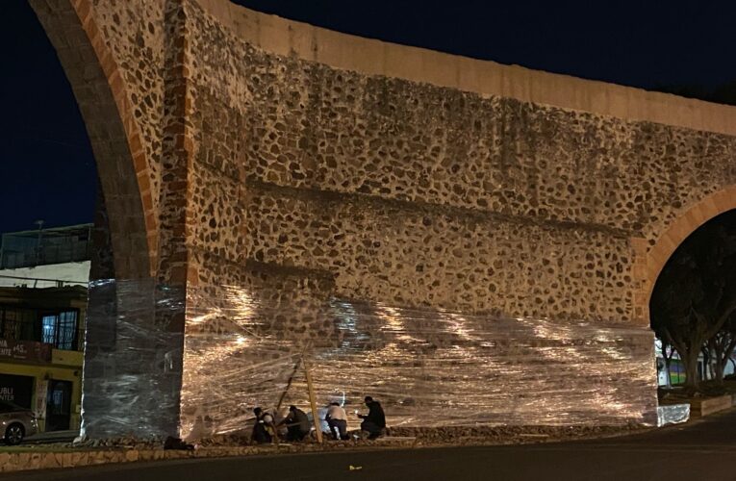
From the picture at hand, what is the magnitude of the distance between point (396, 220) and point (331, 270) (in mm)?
1259

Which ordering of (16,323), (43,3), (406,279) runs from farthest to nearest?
(16,323) → (406,279) → (43,3)

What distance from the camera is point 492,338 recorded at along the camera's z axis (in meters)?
12.9

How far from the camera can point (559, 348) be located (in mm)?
13328

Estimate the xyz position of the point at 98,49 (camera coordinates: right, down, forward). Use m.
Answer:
(-2.79, -1.98, 9.18)

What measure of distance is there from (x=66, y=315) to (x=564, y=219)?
13.8 metres

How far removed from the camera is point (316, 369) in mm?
11430

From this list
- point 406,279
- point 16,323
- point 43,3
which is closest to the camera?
point 43,3

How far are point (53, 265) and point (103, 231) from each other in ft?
56.0

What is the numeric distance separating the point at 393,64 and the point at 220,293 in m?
4.35

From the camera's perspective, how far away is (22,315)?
72.0ft

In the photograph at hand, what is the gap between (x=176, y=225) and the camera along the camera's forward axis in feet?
32.9

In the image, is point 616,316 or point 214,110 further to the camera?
point 616,316

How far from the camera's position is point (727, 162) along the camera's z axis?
15.0m

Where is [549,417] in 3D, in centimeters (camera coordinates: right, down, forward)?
(268, 260, 1309)

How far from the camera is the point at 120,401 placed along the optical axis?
9961mm

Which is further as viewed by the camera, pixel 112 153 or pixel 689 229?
pixel 689 229

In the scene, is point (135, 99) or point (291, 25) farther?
point (291, 25)

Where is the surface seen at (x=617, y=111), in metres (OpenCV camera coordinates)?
(4.03, -2.09, 14.34)

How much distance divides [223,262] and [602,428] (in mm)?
6444

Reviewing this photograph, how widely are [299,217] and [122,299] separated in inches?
106

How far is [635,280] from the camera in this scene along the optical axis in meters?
14.1

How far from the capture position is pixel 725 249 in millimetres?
20422
